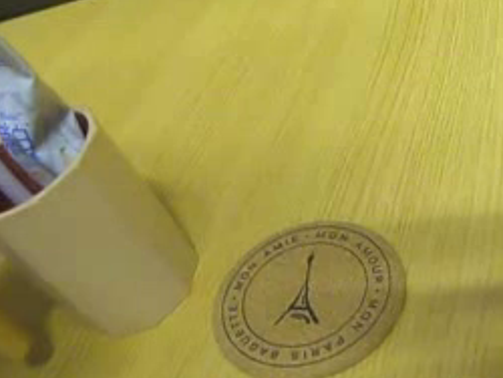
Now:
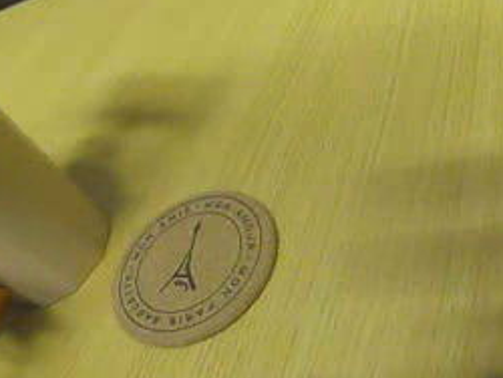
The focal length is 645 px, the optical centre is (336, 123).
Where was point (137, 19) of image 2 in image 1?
[196, 34]
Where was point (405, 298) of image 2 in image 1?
out of view
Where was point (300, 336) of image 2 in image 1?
[443, 373]
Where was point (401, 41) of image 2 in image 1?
out of view
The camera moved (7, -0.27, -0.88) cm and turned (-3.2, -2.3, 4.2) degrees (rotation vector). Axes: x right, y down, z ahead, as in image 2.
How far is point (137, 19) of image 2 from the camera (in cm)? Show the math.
Match in image 1: (196, 34)
Lens distortion: too large to triangulate
Depth by eye ≈ 53.6 cm
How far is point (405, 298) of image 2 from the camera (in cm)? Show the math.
Match in image 1: out of view, so can't triangulate
Depth by eye ≈ 22.9 cm
